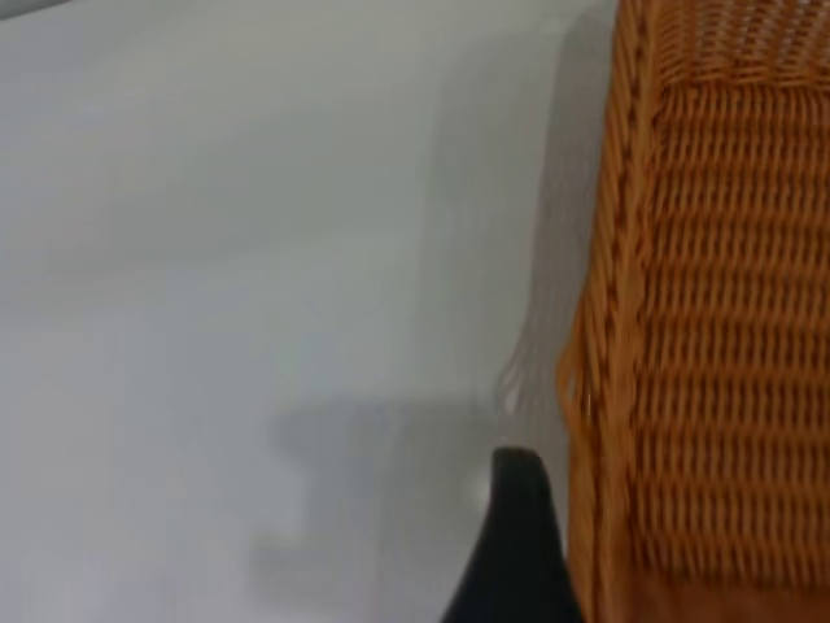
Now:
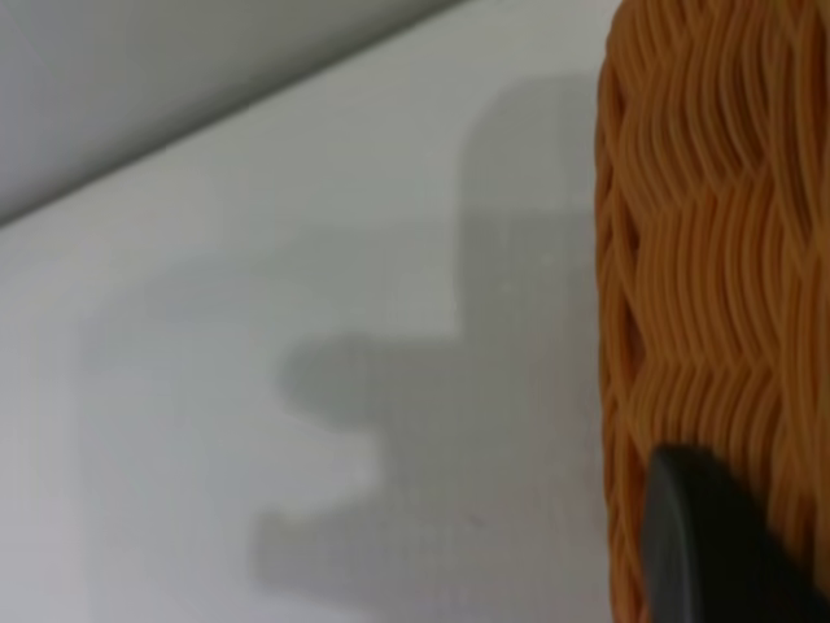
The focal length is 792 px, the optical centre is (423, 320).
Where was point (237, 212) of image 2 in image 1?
out of view
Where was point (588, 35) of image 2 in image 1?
out of view
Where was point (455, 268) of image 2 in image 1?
[563, 47]
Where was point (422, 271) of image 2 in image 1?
[537, 46]
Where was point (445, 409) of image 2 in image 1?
[539, 147]
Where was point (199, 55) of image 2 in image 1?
out of view
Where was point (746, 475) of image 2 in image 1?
on the gripper
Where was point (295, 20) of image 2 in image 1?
out of view
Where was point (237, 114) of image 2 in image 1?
out of view
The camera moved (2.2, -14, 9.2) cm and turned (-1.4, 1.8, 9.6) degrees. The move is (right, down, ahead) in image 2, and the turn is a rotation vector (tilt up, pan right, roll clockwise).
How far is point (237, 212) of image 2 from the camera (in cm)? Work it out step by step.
Match in image 1: out of view, so can't triangulate
Estimated depth ≈ 32.7 cm
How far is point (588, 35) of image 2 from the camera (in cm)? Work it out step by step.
Match in image 1: out of view, so can't triangulate
Estimated depth ≈ 34.4 cm
